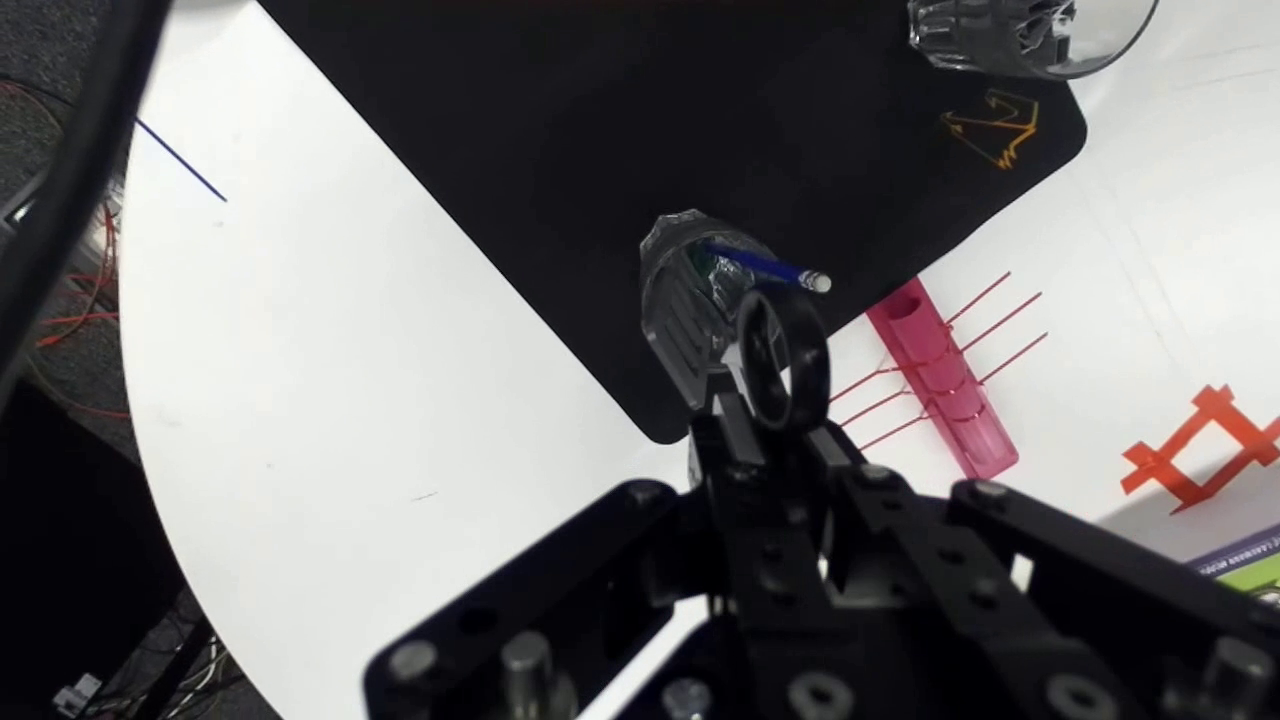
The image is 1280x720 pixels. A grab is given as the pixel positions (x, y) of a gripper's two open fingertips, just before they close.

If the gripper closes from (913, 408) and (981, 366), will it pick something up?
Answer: Yes

